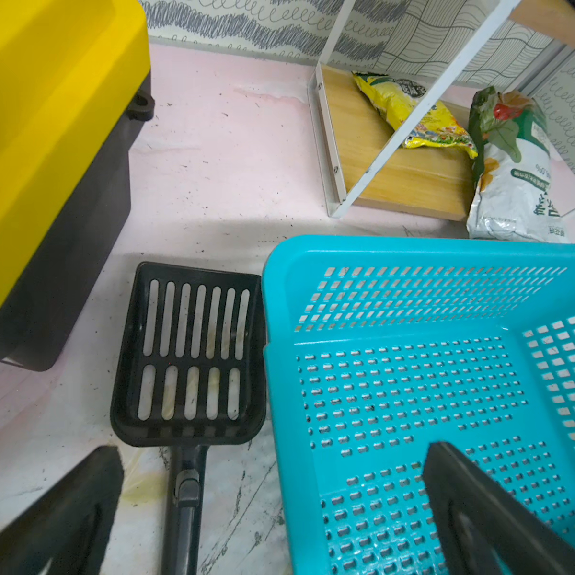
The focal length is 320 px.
If you use the black slotted scoop @ 191,378 as a reference, is the yellow bag @ 392,94 on the left or the right in the photo?
(A) left
(B) right
B
To reach the yellow bag @ 392,94 in this image, which way should the black slotted scoop @ 191,378 go vertically?
(A) down
(B) up
B
How does the black slotted scoop @ 191,378 compare with the yellow bag @ 392,94 in distance from the camera? Select farther or closer.
(A) closer
(B) farther
A
